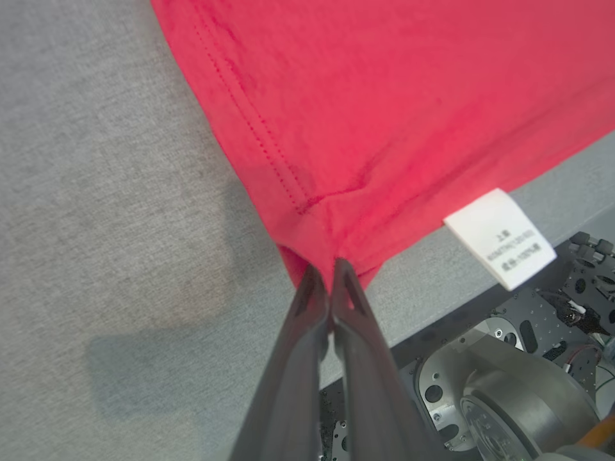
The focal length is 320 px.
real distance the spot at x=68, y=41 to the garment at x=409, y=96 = 0.15 m.
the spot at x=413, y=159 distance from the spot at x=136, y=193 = 0.12 m.
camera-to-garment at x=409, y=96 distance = 0.15 m.
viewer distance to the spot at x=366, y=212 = 0.14 m.
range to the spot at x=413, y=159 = 0.15 m.
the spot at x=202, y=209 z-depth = 0.14 m.
